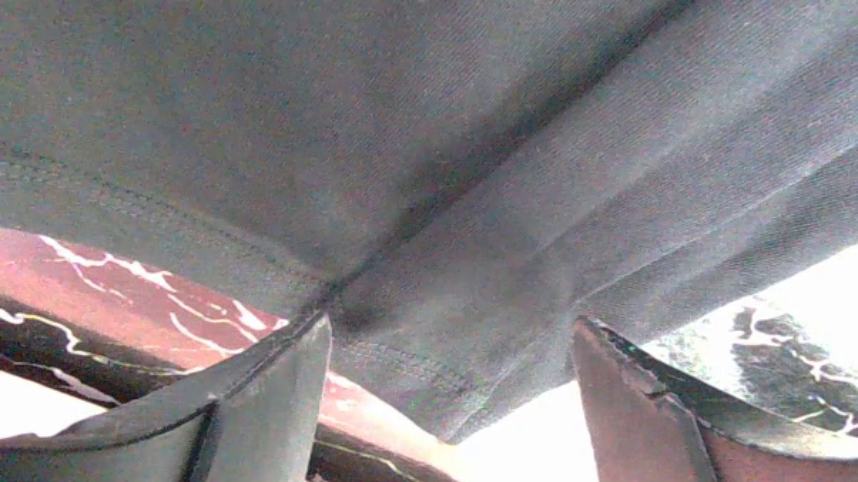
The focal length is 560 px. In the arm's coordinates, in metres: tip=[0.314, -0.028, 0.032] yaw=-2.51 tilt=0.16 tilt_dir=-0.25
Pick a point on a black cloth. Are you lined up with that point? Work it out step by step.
Black cloth: at (463, 129)
Going straight down, the gripper lands at: (456, 293)
Error right in the picture ≈ 0.000 m
Error up in the picture ≈ 0.048 m
Picture right, in the arm's axes = (cos(yaw), sin(yaw)) = (cos(-2.51), sin(-2.51)) = (-0.807, -0.590)
Picture up, in the arm's axes = (-sin(yaw), cos(yaw)) = (0.590, -0.807)
Move = error right × picture right + error up × picture up = 0.000 × (-0.807, -0.590) + 0.048 × (0.590, -0.807) = (0.028, -0.039) m
Target = tip + move = (0.314, -0.028) + (0.028, -0.039) = (0.342, -0.067) m
Distance to move = √(0.028² + (-0.039)²) = 0.048 m
Lined up (within 0.02 m)? 0.048 ≥ 0.02, so no
